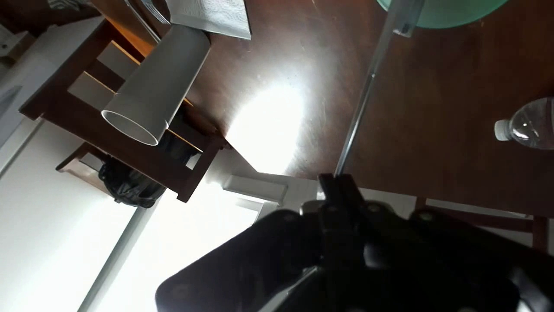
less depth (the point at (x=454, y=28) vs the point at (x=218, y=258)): The point at (x=218, y=258).
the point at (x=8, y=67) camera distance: 2.48 m.
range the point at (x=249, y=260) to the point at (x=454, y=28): 0.39 m.
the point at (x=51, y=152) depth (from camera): 1.70 m.
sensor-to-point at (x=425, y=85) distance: 0.46 m.
